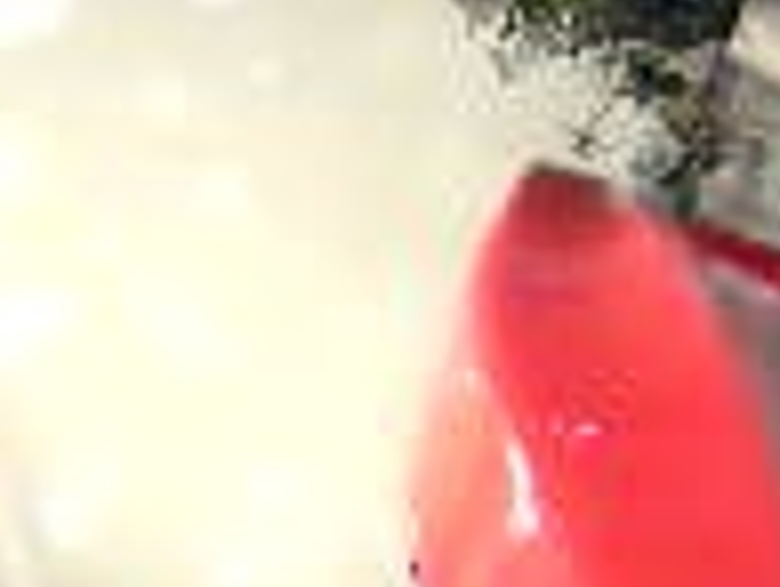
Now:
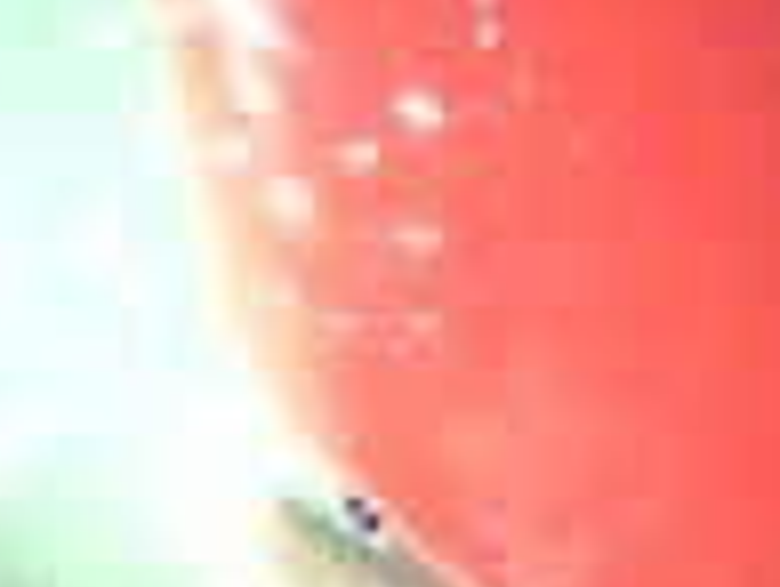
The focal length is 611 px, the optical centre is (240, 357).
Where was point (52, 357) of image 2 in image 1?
[123, 430]
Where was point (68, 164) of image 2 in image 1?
[137, 251]
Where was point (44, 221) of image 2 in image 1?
[115, 303]
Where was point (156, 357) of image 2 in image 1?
[225, 430]
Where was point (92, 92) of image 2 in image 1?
[159, 184]
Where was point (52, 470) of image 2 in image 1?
[121, 537]
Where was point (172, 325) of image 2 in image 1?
[241, 400]
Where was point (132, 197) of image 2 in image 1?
[200, 281]
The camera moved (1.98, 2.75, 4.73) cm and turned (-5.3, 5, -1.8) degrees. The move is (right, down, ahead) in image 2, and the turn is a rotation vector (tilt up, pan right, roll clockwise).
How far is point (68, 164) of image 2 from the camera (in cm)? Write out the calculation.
In image 1: (137, 251)
Lens distortion: too large to triangulate
Depth: about 91.2 cm
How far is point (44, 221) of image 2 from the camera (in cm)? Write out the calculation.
In image 1: (115, 303)
Lens distortion: too large to triangulate
Depth: about 100.7 cm
